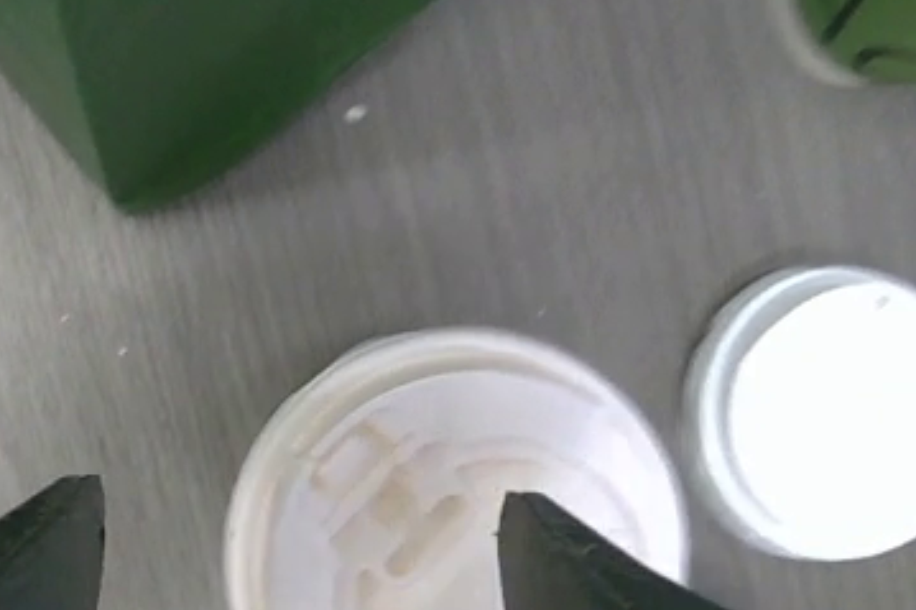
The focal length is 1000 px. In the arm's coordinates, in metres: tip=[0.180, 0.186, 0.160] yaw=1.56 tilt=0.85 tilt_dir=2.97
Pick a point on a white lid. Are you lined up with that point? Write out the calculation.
White lid: at (371, 493)
Going straight down, the gripper lands at: (271, 487)
Gap right in the picture ≈ 0.018 m
Gap up in the picture ≈ -0.001 m
Picture right, in the arm's axes = (cos(yaw), sin(yaw)) = (cos(1.56), sin(1.56)) = (0.011, 1.000)
Picture up, in the arm's axes = (-sin(yaw), cos(yaw)) = (-1.000, 0.011)
Move = gap right × picture right + gap up × picture up = 0.018 × (0.011, 1.000) + (-0.001) × (-1.000, 0.011) = (0.001, 0.018) m
Goal = tip + move = (0.180, 0.186) + (0.001, 0.018) = (0.181, 0.204) m
Length of the move = √(0.001² + 0.018²) = 0.018 m
Lined up (within 0.02 m)? 0.018 < 0.02, so yes
